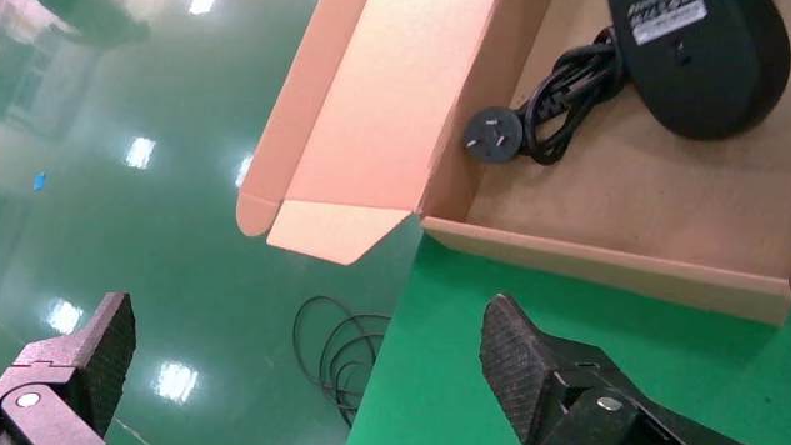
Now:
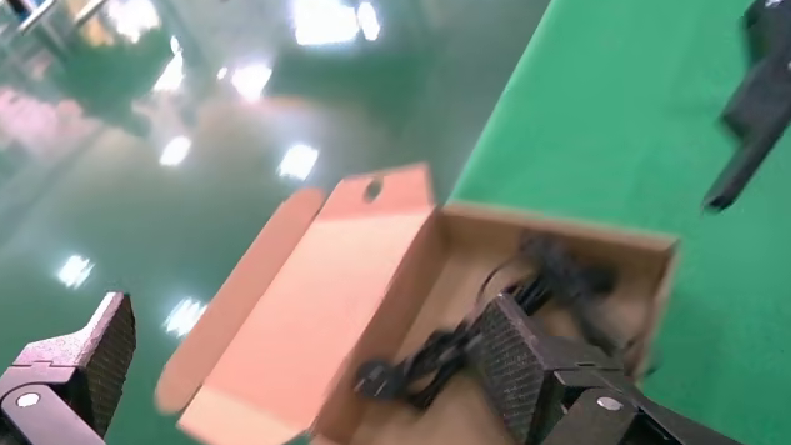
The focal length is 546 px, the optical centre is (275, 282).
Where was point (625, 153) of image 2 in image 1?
out of view
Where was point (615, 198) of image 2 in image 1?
out of view
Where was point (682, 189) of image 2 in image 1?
out of view
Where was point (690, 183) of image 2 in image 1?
out of view
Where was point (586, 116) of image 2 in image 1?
out of view
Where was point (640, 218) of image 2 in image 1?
out of view
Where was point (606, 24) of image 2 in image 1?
out of view
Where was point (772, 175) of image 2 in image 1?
out of view
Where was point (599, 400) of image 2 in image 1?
on the gripper
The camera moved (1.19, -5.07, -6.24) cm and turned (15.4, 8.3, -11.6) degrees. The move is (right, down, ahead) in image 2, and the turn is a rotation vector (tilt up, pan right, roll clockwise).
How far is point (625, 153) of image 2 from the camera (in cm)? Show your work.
Same point in image 1: out of view, so can't triangulate
Estimated depth ≈ 51.4 cm
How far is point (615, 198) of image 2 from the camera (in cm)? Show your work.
Same point in image 1: out of view, so can't triangulate
Estimated depth ≈ 49.3 cm
